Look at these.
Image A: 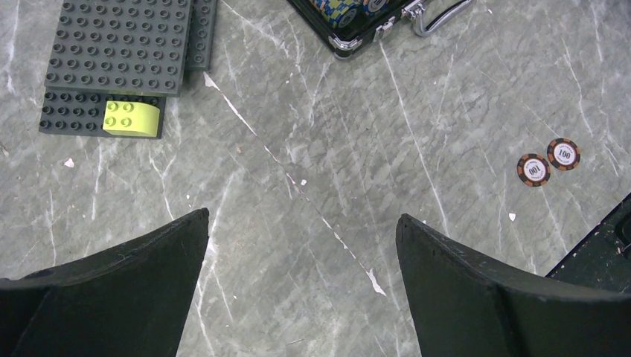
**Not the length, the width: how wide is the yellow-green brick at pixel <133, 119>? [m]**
0.036 metres

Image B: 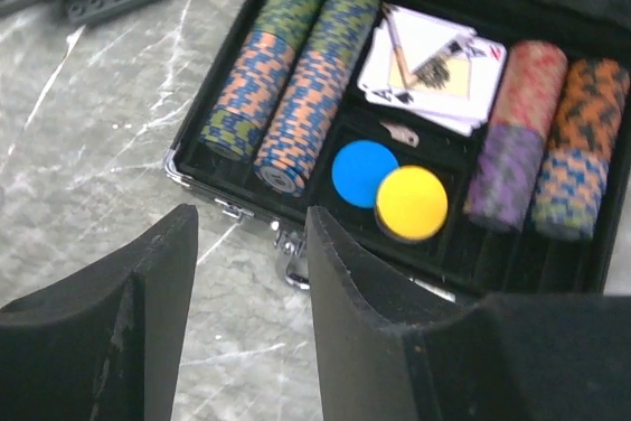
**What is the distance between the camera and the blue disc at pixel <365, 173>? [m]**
0.357 metres

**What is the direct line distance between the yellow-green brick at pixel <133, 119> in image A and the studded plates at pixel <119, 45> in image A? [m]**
0.076 metres

